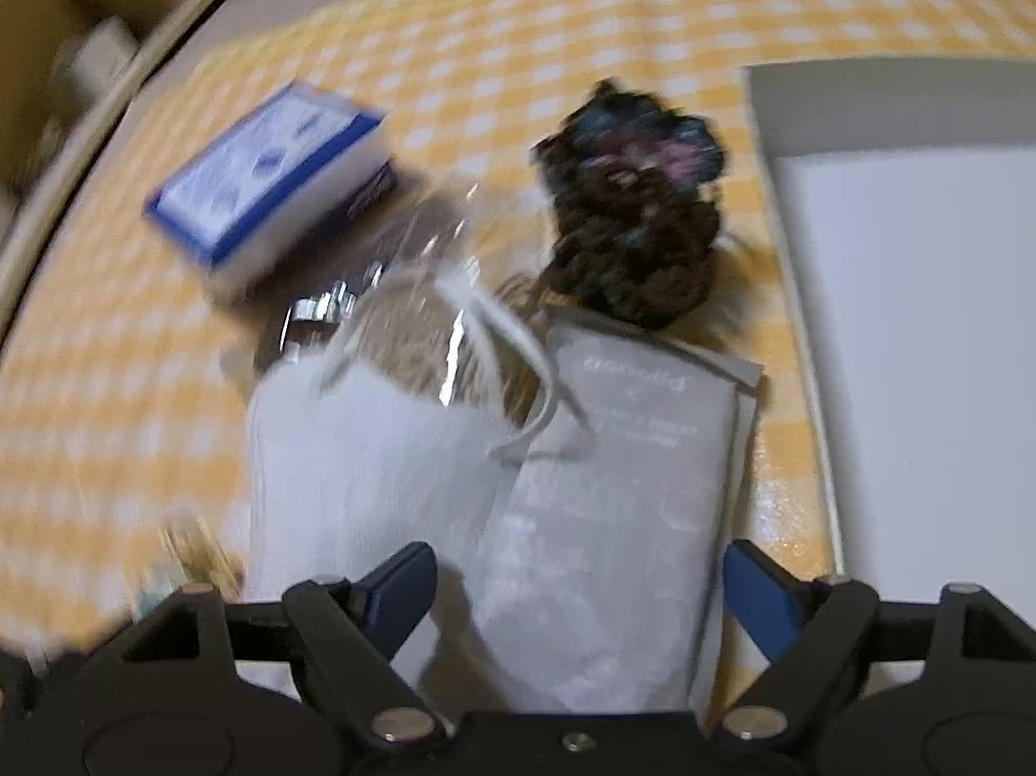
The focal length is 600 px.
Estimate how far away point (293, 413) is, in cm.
17.4
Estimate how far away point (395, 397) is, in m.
0.170
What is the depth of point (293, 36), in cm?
44.4
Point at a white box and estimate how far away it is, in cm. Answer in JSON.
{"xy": [304, 158], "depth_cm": 25.2}
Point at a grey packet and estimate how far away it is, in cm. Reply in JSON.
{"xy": [595, 612], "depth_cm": 13.7}
